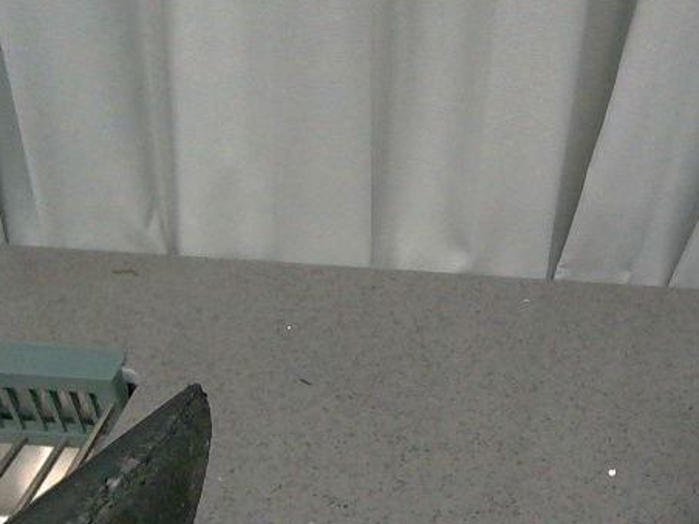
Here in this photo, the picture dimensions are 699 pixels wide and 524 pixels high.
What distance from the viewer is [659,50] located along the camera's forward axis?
515mm

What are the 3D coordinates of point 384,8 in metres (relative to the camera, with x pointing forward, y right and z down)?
(0.549, 0.031, -0.221)

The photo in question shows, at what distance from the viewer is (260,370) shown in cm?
53.2

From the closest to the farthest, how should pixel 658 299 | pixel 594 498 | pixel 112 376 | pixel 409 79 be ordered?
pixel 594 498
pixel 112 376
pixel 409 79
pixel 658 299

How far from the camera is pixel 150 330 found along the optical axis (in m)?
0.58

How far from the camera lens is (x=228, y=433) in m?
0.47

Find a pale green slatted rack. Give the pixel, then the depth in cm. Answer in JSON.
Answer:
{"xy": [5, 396], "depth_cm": 51.7}

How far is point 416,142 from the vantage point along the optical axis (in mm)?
601

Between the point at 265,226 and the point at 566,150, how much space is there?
318mm

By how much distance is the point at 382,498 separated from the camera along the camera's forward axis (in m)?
0.41

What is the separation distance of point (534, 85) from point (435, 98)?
3.55 inches

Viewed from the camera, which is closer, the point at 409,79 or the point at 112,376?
the point at 112,376

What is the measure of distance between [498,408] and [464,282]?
0.19 m

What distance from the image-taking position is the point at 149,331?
581 mm

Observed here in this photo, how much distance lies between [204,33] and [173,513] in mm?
552

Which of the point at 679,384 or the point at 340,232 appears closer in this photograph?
the point at 679,384

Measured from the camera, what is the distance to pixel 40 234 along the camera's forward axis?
707mm

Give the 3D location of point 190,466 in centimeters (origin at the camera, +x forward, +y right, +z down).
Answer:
(9.2, -2.3, 3.0)
